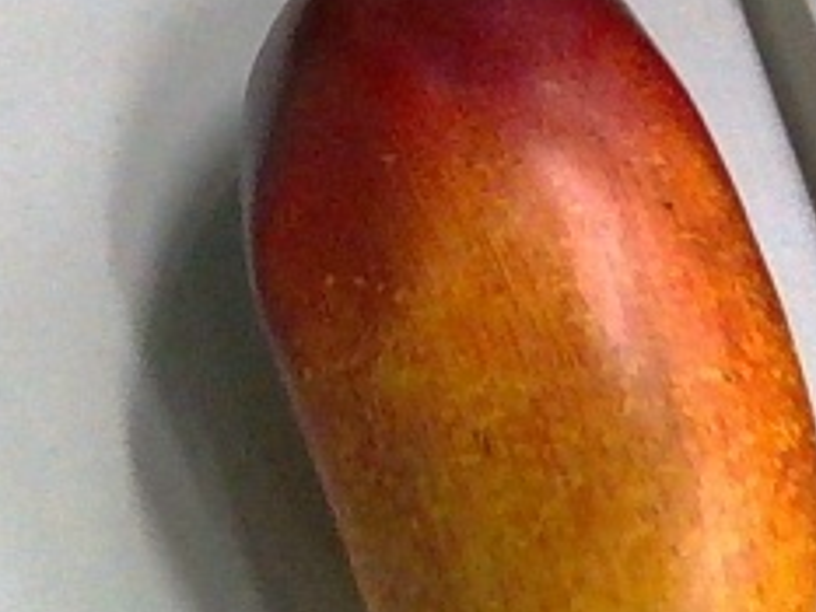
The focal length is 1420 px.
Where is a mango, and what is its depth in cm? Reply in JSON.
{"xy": [516, 302], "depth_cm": 14.5}
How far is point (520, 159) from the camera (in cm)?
15.2
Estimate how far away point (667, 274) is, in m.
0.15
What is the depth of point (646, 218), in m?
0.15
